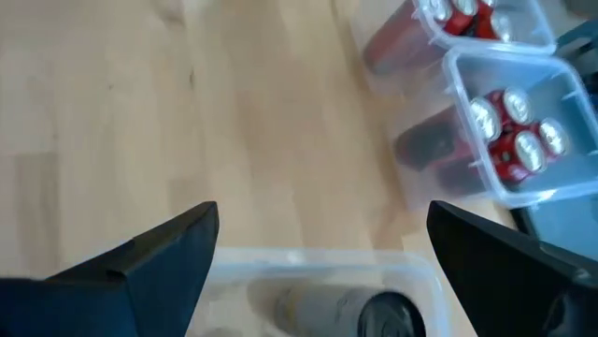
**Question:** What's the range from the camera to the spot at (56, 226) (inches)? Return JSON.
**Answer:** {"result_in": 11.0}

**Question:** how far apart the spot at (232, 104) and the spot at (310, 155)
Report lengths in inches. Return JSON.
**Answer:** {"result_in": 4.8}

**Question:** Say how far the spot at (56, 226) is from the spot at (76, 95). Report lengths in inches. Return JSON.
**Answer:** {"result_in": 5.5}

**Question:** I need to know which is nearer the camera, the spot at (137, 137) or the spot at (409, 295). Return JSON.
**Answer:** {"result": "spot at (137, 137)"}

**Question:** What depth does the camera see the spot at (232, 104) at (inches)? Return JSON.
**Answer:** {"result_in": 15.1}

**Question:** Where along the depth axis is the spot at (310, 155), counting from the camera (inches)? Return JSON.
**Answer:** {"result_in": 15.9}

